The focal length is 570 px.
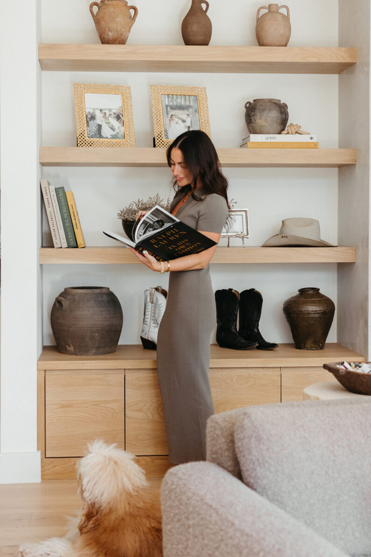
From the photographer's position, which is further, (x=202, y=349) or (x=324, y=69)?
(x=324, y=69)

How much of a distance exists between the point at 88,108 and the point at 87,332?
1.11m

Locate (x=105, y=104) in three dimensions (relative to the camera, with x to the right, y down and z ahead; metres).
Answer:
(-0.40, -0.87, 2.85)

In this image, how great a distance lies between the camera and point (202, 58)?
9.06 feet

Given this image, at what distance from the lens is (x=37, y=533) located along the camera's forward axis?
2089 millimetres

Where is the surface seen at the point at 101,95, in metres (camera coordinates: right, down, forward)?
(-0.42, -0.91, 2.86)

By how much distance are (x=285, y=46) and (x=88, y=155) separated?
1153 mm

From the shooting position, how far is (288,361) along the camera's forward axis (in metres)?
2.69

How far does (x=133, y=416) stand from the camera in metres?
2.66

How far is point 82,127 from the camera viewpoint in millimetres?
2828

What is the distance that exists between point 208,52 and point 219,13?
0.42 meters

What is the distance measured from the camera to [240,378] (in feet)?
8.82

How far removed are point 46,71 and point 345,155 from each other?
159cm

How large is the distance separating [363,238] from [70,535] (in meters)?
1.86

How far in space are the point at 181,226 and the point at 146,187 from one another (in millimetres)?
951

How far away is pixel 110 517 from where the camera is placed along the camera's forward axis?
168cm

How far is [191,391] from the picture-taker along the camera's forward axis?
237 cm

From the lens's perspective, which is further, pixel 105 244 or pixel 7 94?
pixel 105 244

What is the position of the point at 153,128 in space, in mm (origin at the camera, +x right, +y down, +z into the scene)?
(-163, -775, 2956)

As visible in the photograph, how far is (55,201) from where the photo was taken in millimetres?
2762
